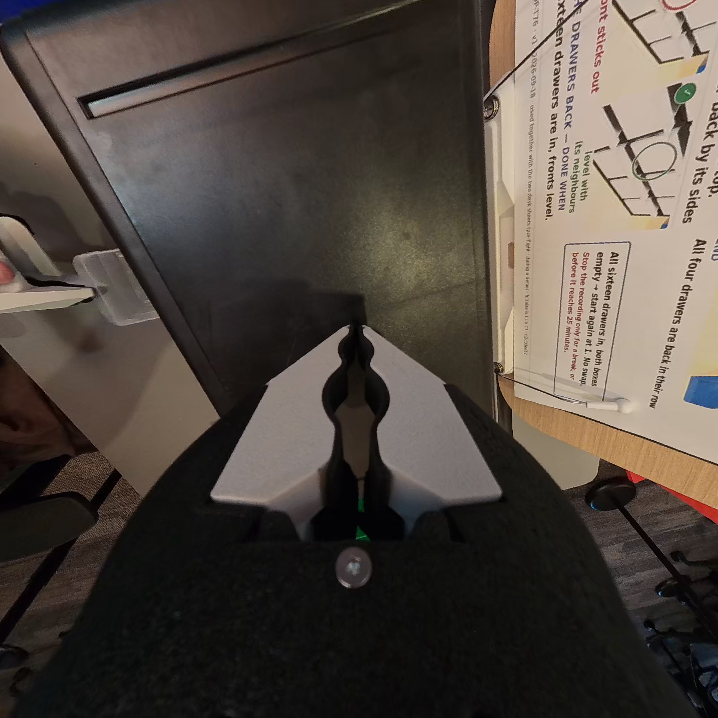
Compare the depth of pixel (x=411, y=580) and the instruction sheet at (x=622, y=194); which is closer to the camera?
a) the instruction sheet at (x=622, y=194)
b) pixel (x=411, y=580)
b
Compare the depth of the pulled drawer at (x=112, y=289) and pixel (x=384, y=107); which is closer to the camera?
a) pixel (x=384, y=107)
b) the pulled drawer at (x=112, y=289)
a
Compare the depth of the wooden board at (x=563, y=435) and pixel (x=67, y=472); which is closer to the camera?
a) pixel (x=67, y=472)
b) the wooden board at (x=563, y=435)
b
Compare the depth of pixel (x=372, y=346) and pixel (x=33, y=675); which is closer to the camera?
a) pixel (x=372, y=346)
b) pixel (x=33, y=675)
a
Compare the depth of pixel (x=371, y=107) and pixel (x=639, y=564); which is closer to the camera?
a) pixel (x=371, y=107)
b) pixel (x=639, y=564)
a
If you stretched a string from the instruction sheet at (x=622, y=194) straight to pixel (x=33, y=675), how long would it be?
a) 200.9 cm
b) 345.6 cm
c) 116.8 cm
b
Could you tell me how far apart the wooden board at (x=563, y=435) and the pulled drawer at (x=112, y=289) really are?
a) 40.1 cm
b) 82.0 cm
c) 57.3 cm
a
